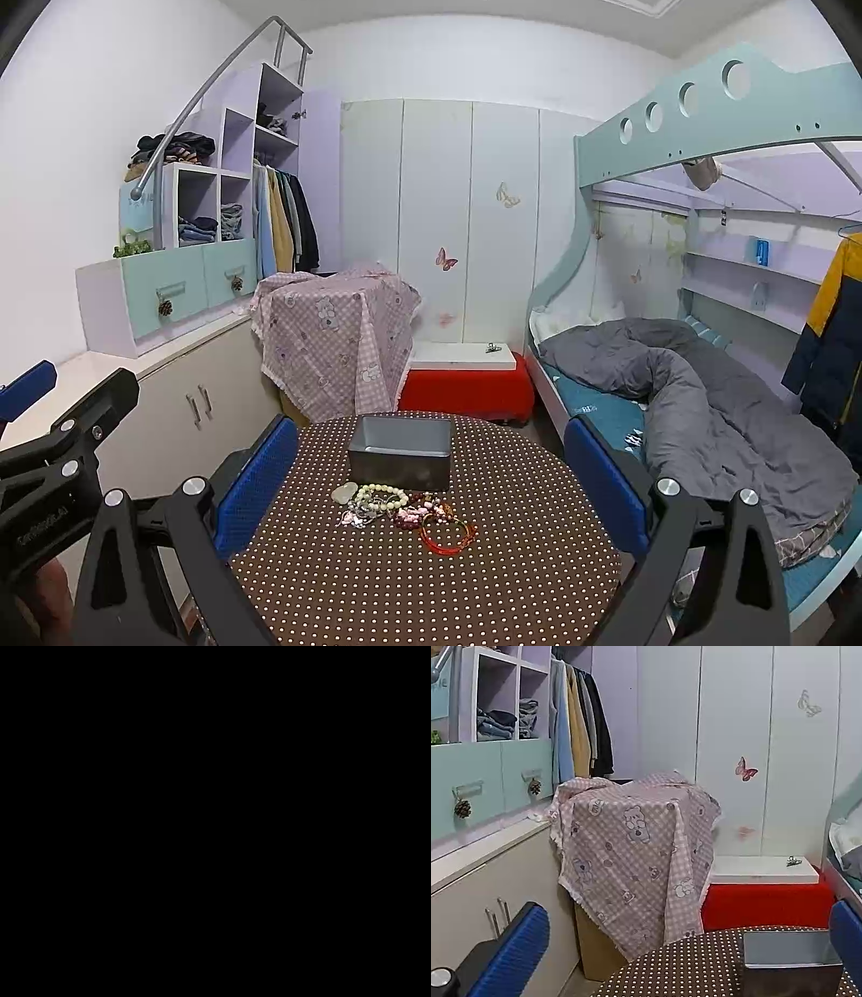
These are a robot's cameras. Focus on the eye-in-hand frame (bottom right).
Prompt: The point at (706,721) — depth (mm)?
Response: Approximately 1807 mm.

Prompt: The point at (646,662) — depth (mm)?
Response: Approximately 1784 mm.

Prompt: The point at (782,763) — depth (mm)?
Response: Approximately 1779 mm.

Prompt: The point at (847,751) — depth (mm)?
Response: Approximately 1682 mm.

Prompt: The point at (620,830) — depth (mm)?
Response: Approximately 1259 mm.

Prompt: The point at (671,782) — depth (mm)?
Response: Approximately 1679 mm.

